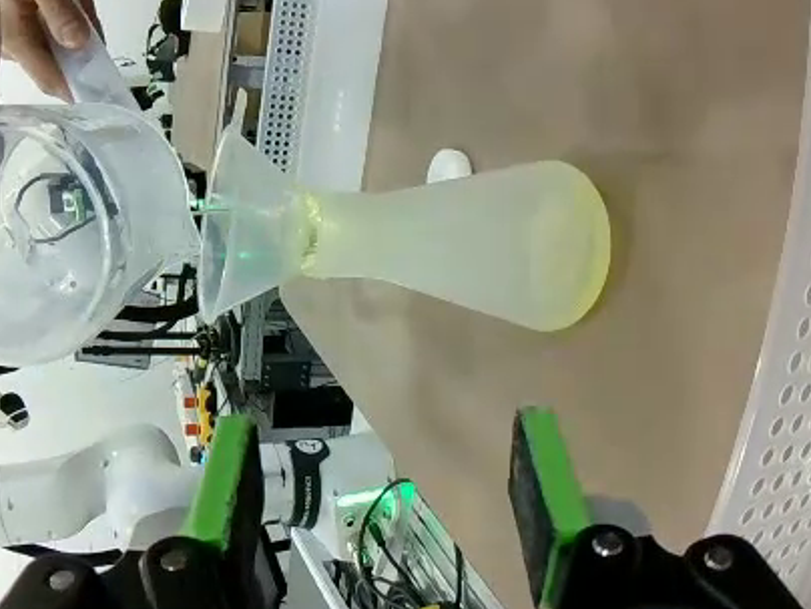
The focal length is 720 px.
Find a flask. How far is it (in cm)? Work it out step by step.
Location: (460, 240)
Opposite edges: (302, 246), (611, 246)
Apparent size = 611 - 302 = 309 px
Actual size ≈ 17.2 cm
Depth = focal length · actual size / apparent size = 720 · 17.2 / 309 = 40.1 cm
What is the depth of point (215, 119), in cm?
172.0
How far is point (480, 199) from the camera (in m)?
0.384
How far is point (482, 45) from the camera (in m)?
0.543
